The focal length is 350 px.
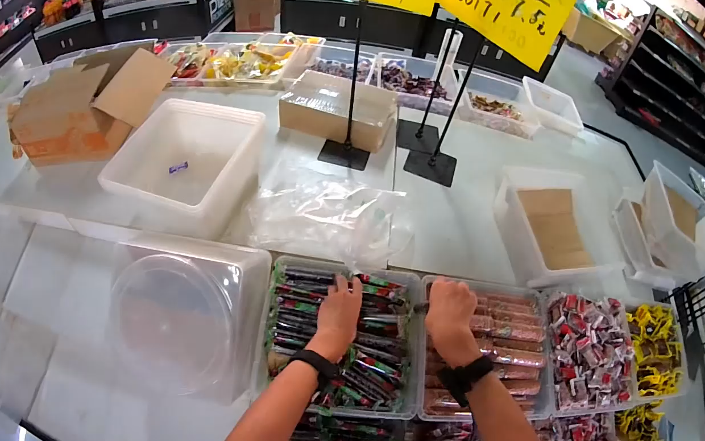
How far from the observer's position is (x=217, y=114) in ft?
2.40

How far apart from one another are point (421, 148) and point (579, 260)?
0.55m

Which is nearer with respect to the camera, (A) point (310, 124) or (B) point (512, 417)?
(B) point (512, 417)

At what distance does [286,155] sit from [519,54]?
2.025 feet

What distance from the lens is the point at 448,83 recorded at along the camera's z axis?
1.34 meters

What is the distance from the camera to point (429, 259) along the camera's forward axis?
77.8cm

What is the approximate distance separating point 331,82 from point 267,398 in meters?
0.87

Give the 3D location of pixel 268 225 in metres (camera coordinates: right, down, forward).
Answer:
(-0.184, 0.010, 0.753)

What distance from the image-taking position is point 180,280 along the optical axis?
0.50 metres

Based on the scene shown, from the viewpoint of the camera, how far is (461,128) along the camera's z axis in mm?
1106

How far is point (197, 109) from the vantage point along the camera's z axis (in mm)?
725

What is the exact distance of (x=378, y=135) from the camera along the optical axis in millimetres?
924

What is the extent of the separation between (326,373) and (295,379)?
0.05m

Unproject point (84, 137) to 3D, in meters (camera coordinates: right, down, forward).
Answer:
(-0.730, -0.248, 0.732)

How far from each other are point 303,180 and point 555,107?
1.34 metres

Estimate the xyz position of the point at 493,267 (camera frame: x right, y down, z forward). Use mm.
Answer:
(339, 108, 785)

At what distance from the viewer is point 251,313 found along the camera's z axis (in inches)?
23.22

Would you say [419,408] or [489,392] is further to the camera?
[419,408]

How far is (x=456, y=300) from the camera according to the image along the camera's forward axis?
0.49m

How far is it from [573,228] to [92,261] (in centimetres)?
134.3

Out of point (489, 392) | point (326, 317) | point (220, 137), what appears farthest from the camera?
point (220, 137)

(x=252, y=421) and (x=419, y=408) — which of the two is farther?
(x=419, y=408)

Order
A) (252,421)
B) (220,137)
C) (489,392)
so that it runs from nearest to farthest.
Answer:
1. (252,421)
2. (489,392)
3. (220,137)
